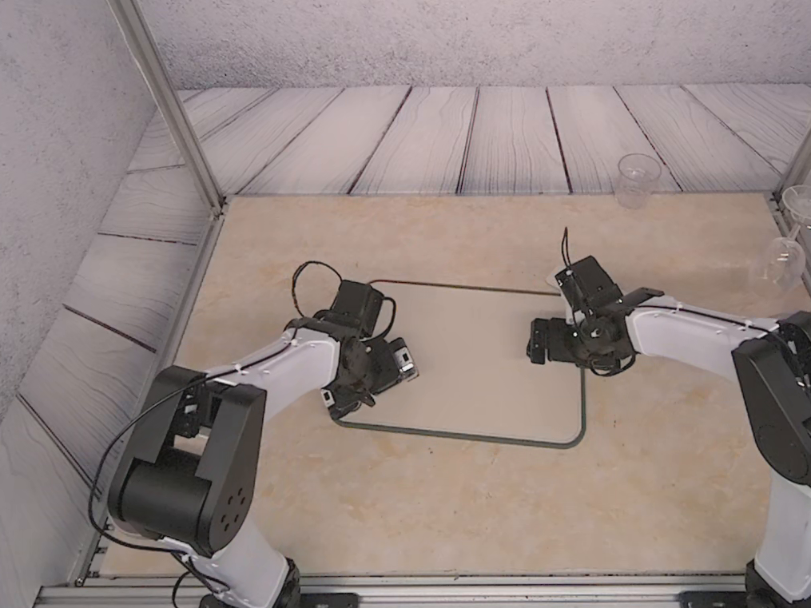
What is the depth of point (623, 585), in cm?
79.8
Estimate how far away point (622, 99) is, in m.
1.105
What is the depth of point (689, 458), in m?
0.894
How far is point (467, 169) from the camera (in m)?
1.222
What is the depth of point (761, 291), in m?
0.930
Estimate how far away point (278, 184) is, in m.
1.263
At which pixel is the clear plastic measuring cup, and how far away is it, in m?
(638, 172), 1.221 m
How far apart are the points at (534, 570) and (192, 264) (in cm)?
83.8
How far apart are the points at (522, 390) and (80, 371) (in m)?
0.643
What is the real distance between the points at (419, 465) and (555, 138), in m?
0.645
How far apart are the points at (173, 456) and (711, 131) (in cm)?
104.2
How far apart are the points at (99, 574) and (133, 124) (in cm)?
66.7
